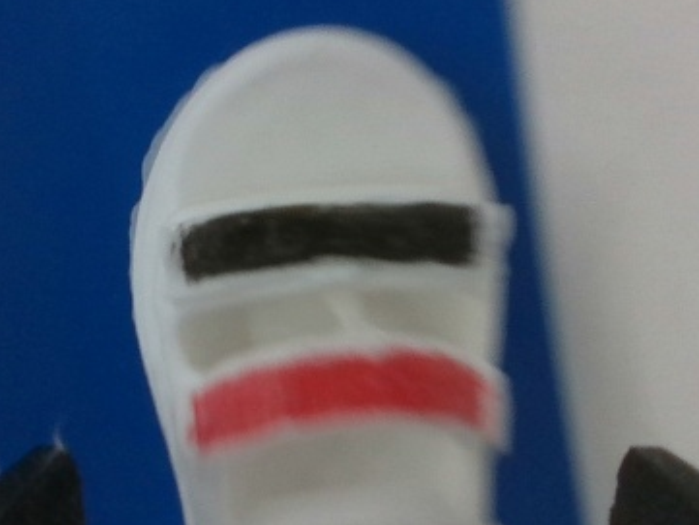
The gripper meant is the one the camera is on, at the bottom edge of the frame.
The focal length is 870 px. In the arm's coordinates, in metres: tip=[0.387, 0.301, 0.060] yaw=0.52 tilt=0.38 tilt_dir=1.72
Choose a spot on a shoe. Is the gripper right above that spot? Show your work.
Shoe: pixel (332, 394)
Spot straight below the gripper: (343, 517)
Offset right in the picture ≈ -0.003 m
Offset up in the picture ≈ 0.018 m
Picture right, in the arm's axes = (cos(yaw), sin(yaw)) = (cos(0.52), sin(0.52)) = (0.868, 0.497)
Picture up, in the arm's axes = (-sin(yaw), cos(yaw)) = (-0.497, 0.868)
Move = offset right · picture right + offset up · picture up = -0.003 · (0.868, 0.497) + 0.018 · (-0.497, 0.868) = (-0.012, 0.014) m
Goal = tip + move = (0.387, 0.301) + (-0.012, 0.014) = (0.375, 0.315) m
Length of the move = √((-0.012)² + 0.014²) = 0.018 m
Lined up (within 0.02 m)? 0.018 < 0.02, so yes
